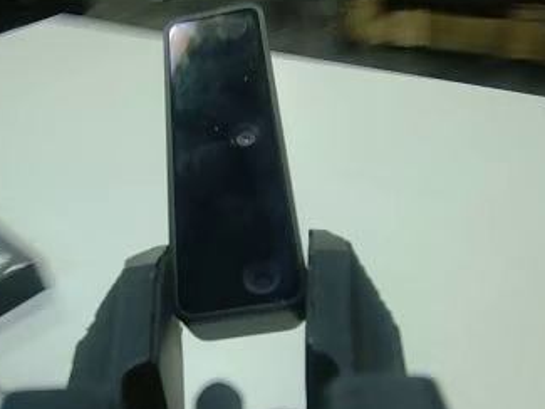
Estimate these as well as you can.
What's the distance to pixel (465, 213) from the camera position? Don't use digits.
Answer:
fifteen inches
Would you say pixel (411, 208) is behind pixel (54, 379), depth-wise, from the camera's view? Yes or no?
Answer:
yes
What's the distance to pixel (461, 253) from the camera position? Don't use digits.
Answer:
fourteen inches
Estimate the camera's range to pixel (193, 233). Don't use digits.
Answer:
four inches
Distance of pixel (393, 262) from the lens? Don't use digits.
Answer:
thirteen inches
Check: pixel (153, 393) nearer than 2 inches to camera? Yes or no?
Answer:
no
